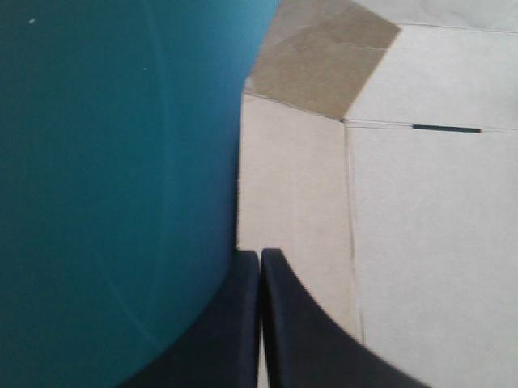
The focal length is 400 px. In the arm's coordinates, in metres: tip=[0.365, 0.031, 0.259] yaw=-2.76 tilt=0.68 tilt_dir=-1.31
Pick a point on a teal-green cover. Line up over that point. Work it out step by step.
Teal-green cover: at (121, 89)
Where the gripper would land: (236, 292)
Gap right in the image ≈ -0.093 m
Gap up in the image ≈ 0.165 m
Image right, in the arm's axes = (cos(yaw), sin(yaw)) = (cos(-2.76), sin(-2.76)) = (-0.928, -0.372)
Image up, in the arm's axes = (-sin(yaw), cos(yaw)) = (0.372, -0.928)
Move = gap right * image right + gap up * image up = -0.093 * (-0.928, -0.372) + 0.165 * (0.372, -0.928) = (0.148, -0.119) m
New position = tip + move = (0.365, 0.031) + (0.148, -0.119) = (0.513, -0.088) m
Length of the move = sqrt(0.148^2 + (-0.119)^2) = 0.190 m
Lined up to begin with (within 0.02 m)? 0.190 >= 0.02, so no
